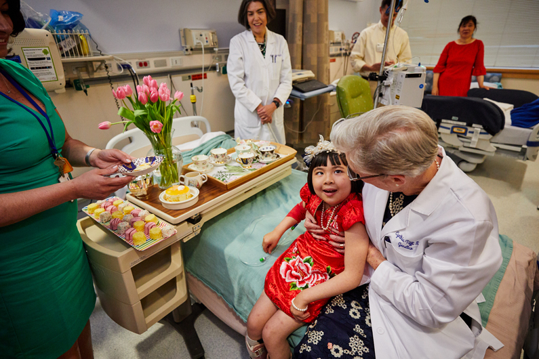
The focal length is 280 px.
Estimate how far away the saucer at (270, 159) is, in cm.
172.4
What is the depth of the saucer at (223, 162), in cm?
169.6
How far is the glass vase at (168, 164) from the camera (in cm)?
143.3
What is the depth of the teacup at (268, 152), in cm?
176.0
